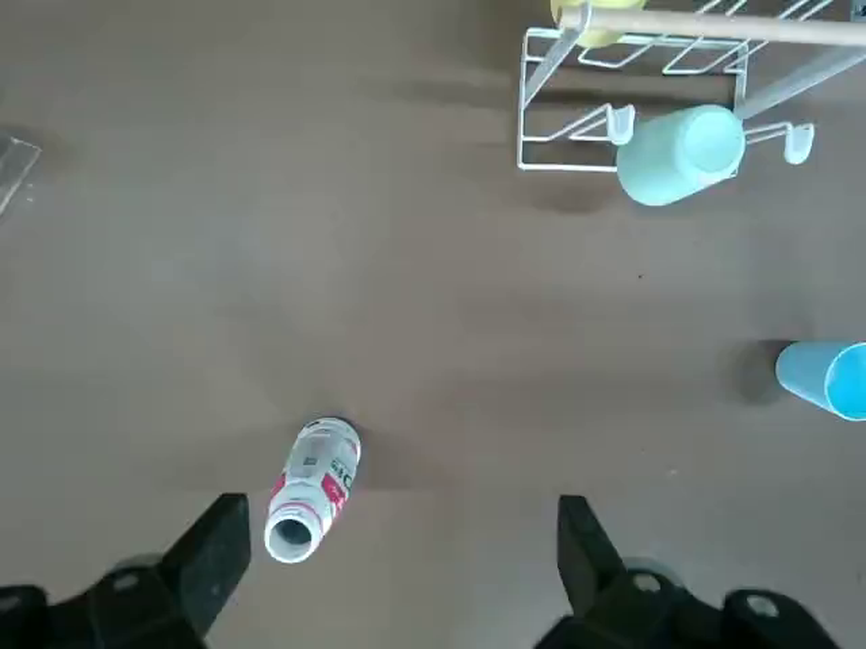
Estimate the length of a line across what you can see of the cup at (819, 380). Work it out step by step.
Real span ≈ 6.8 cm
Edges: (819, 341), (819, 407)
Span in the image = 407 − 341 = 66 px
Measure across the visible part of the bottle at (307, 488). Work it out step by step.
Real span ≈ 5.7 cm
Edges: (280, 477), (344, 505)
Span in the image = √((344 − 280)² + (505 − 477)²) = 70 px
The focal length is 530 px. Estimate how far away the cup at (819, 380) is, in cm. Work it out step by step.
Depth = focal length × real span ÷ span in the image = 530 × 6.8 ÷ 66 = 54.6 cm
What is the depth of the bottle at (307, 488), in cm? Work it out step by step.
Depth = focal length × real span ÷ span in the image = 530 × 5.7 ÷ 70 = 43.2 cm
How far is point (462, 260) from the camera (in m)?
0.542
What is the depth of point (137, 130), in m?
0.506
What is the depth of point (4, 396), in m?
0.528
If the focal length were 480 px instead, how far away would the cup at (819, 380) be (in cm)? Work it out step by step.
Depth = focal length × real span ÷ span in the image = 480 × 6.8 ÷ 66 = 49.5 cm
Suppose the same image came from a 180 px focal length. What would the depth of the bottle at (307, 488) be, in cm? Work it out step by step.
Depth = focal length × real span ÷ span in the image = 180 × 5.7 ÷ 70 = 14.7 cm
